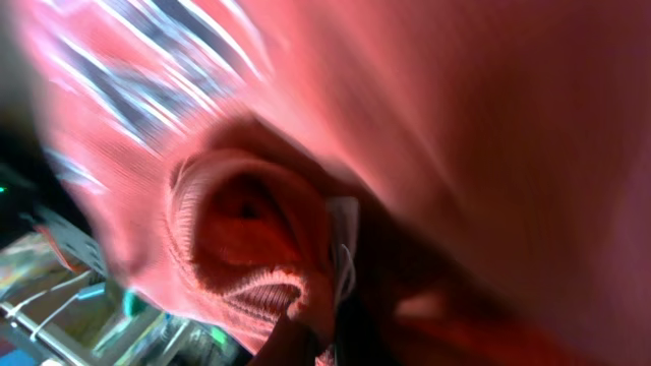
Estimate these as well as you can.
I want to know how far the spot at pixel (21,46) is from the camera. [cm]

19.3 centimeters.

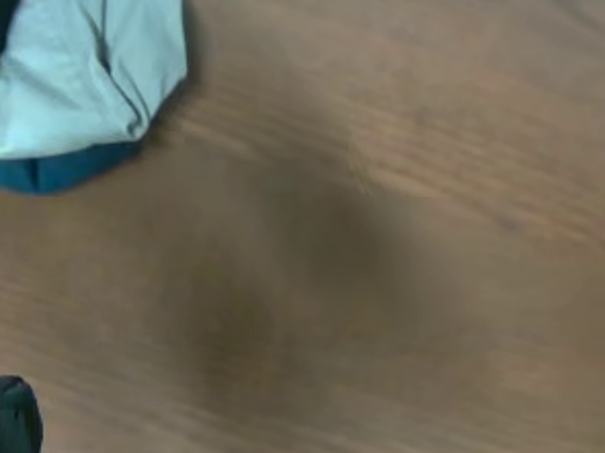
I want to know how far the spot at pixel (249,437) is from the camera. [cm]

37.6 centimeters.

